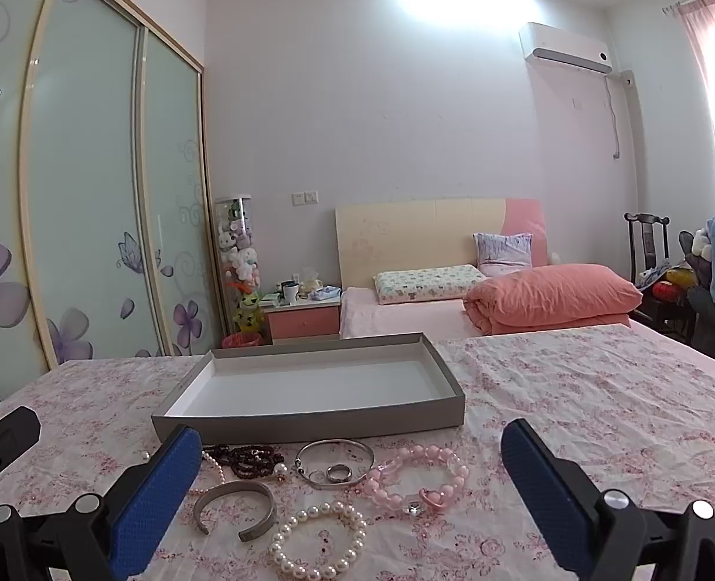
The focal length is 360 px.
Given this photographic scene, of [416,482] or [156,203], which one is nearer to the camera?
[416,482]

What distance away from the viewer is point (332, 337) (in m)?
2.19

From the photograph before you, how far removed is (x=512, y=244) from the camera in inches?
89.46

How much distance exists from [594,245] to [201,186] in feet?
9.90

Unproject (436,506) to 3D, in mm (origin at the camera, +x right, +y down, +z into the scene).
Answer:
(57, 152, 219)

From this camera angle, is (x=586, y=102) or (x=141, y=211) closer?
(x=141, y=211)

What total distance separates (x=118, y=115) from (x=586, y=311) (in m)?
2.22

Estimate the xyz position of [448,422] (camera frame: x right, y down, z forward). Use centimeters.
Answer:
(8.9, 12.8, 33.0)

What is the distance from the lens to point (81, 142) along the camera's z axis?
1.06m

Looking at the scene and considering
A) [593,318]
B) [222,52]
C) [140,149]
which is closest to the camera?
[593,318]

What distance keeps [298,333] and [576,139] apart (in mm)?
2594

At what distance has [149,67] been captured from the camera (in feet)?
4.83

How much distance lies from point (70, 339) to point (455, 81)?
272.9 cm

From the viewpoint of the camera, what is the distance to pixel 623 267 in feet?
8.22

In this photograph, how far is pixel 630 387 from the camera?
13.45 inches

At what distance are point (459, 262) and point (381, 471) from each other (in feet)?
7.43

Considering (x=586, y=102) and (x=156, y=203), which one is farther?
(x=586, y=102)

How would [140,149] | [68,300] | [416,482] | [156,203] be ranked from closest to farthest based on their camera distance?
[416,482]
[68,300]
[140,149]
[156,203]

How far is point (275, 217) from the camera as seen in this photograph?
2.43 metres

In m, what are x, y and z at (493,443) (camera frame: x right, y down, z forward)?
(0.127, 0.139, 0.297)

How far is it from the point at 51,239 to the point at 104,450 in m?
1.07

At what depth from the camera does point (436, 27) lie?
2.16 m

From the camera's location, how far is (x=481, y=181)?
7.845 ft
